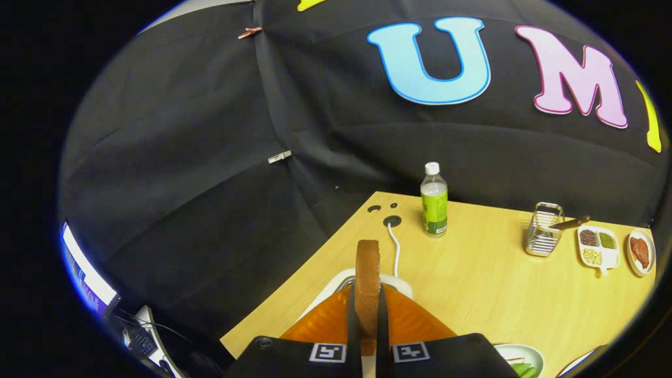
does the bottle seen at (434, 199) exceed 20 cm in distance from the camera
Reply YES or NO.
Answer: YES
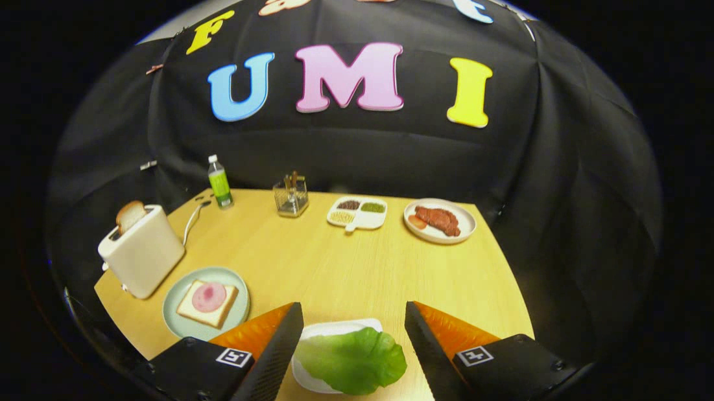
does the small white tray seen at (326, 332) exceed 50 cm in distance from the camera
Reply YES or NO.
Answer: NO
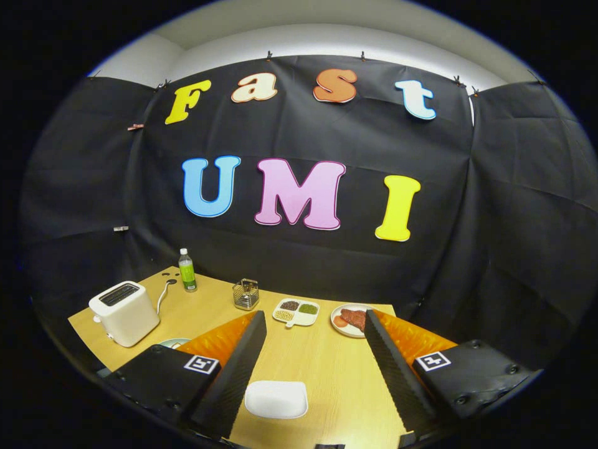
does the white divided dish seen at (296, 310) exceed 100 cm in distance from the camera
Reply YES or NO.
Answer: NO
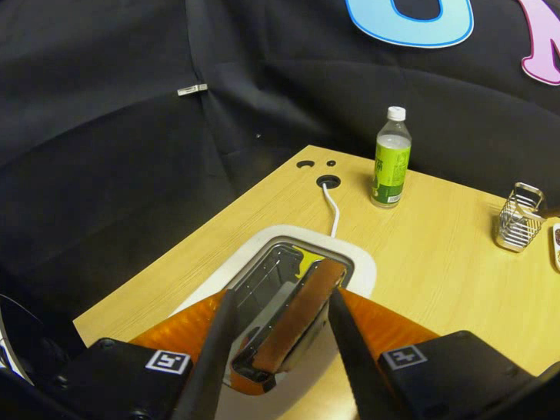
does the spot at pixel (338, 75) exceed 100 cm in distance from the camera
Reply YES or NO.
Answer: NO
